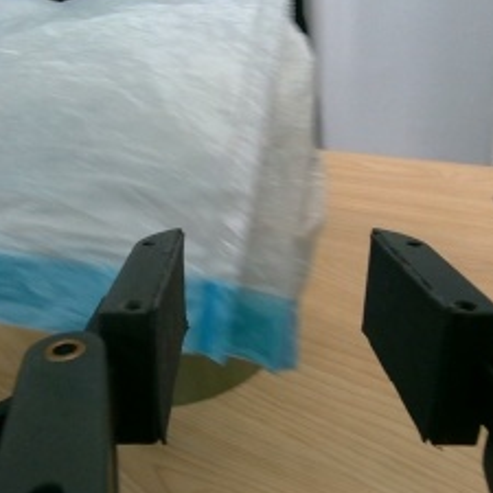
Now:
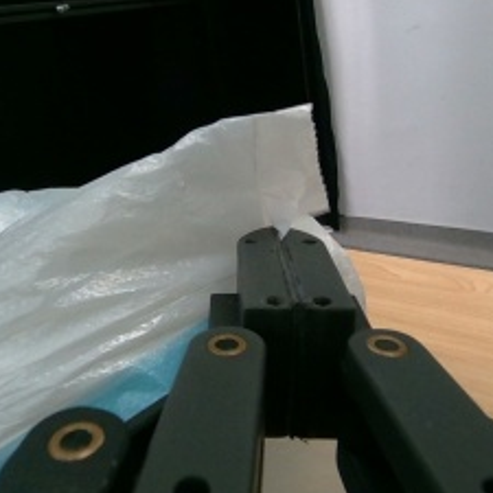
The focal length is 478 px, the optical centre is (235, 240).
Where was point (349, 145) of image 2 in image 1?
[326, 86]
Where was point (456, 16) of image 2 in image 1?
out of view
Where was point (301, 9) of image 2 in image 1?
out of view
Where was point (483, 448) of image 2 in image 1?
on the gripper
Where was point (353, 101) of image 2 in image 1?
[332, 40]
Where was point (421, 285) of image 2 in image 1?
[393, 174]
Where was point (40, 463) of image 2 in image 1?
on the gripper
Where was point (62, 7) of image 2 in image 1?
out of view
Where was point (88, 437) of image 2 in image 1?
on the gripper
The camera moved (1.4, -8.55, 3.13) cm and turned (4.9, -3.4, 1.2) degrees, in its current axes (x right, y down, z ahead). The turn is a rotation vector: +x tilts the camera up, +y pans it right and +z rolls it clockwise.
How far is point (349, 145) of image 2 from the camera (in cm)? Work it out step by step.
Same point in image 1: (326, 86)
Lens distortion: small
Corrected for the turn = (326, 86) rotated by (-4.9, 3.4, -1.2) degrees = (350, 126)
Parallax in y = 126 − 145 = -19 px
Pixels from centre = 126 − 240 = -114 px
Depth = (focal length × move down − pixels from centre × move ahead) / parallax = (478 × (-8.55) − (-114) × 3.13) / (-19) = (-4086.9 − (-356.82)) / (-19) = -3730.08 / (-19) = 196.3 cm
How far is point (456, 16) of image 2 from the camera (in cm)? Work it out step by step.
Same point in image 1: out of view, so can't triangulate
Depth ≈ 155.5 cm
